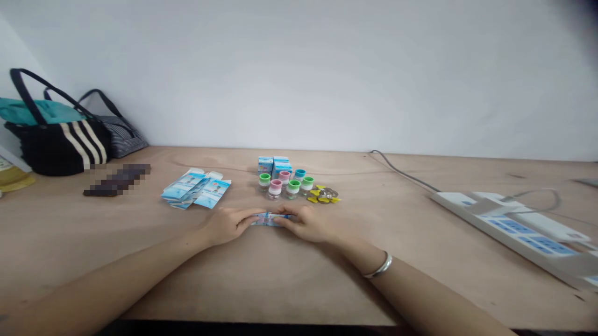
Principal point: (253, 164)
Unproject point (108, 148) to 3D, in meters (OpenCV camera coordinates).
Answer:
(-0.492, -0.073, 0.508)

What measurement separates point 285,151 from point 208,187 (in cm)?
43.4

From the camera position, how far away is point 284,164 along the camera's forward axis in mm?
418

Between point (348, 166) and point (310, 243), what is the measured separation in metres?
0.42

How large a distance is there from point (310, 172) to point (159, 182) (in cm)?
49.7

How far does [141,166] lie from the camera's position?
0.47 m

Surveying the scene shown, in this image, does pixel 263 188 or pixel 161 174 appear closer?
pixel 263 188

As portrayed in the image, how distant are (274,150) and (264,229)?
17.98 inches

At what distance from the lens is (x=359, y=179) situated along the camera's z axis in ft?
1.57

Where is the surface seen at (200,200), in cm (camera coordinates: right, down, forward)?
(-12.0, 10.6, 33.7)

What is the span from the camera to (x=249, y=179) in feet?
1.52

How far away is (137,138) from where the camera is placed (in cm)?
57.7

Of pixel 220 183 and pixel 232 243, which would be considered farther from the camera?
pixel 220 183

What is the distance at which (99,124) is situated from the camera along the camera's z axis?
1.542 feet

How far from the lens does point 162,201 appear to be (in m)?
0.38

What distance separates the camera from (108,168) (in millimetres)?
414

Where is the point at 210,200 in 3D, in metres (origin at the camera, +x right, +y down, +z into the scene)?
(-0.100, 0.109, 0.344)

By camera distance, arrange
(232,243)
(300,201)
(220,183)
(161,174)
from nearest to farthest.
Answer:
(232,243), (300,201), (220,183), (161,174)

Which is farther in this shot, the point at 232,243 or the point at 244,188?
the point at 244,188

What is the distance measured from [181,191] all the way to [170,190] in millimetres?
31

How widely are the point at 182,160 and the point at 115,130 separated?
9.62 inches

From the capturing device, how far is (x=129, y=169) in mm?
450

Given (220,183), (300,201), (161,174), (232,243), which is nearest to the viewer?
(232,243)
